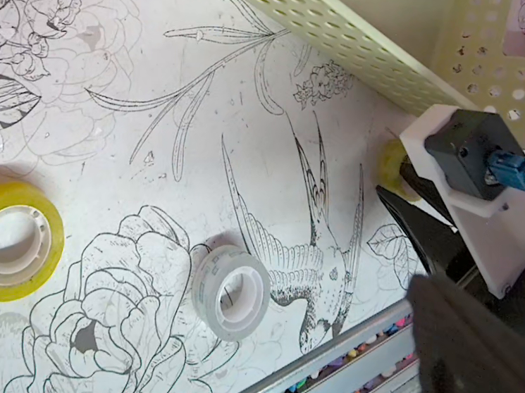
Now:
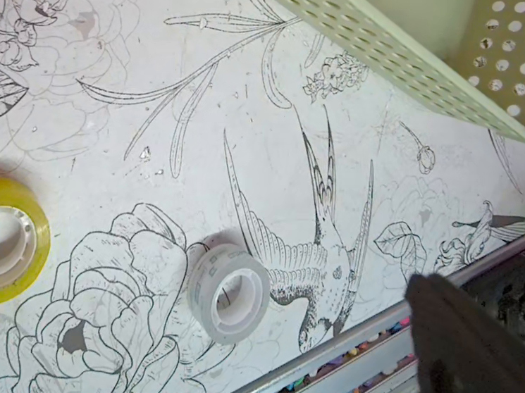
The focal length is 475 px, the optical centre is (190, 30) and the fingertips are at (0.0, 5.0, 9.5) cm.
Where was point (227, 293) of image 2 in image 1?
[229, 293]
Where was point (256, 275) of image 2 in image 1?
[256, 273]
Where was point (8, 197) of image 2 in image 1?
[24, 198]
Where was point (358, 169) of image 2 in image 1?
[348, 173]
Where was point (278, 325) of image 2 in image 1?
[279, 326]
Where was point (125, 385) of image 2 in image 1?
[134, 385]
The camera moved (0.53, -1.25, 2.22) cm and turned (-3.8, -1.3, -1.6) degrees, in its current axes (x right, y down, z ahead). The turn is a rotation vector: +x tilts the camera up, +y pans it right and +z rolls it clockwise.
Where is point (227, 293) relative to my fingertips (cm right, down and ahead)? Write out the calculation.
Same point in image 1: (229, 293)
Lens distortion: small
With the camera's turn undone = (229, 293) rotated by (3.8, 1.3, 1.6) degrees = (232, 255)
Disparity in y = 255 - 293 = -38 px
Pixels from centre = 255 - 30 = 225 px
Depth = (focal length * move down - pixels from centre * move ahead) / disparity = (475 * (-1.25) - 225 * 2.22) / (-38) = (-593.75 - 499.5) / (-38) = -1093.25 / (-38) = 28.8 cm
Right of the camera ≈ 2.2 cm
Down from the camera ≈ 15.0 cm
Offset = (right, down, depth) - fingertips = (2.2, 15.0, 28.8) - (0.0, 5.0, 9.5) = (2.2, 10.0, 19.3) cm
Would closing now pinch that exact spot? no
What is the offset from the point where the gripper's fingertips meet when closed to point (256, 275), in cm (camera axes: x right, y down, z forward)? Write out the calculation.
Same point in image 1: (256, 273)
Lens distortion: small
With the camera's turn undone = (256, 273) rotated by (3.8, 1.3, 1.6) degrees = (259, 237)
Disparity in y = 237 - 275 = -38 px
Pixels from centre = 237 - 30 = 207 px
Depth = (focal length * move down - pixels from centre * move ahead) / disparity = (475 * (-1.25) - 207 * 2.22) / (-38) = (-593.75 - 459.54) / (-38) = -1053.29 / (-38) = 27.7 cm
Right of the camera ≈ 3.8 cm
Down from the camera ≈ 13.4 cm
Offset = (right, down, depth) - fingertips = (3.8, 13.4, 27.7) - (0.0, 5.0, 9.5) = (3.8, 8.4, 18.2) cm
Would closing now pinch that exact spot? no
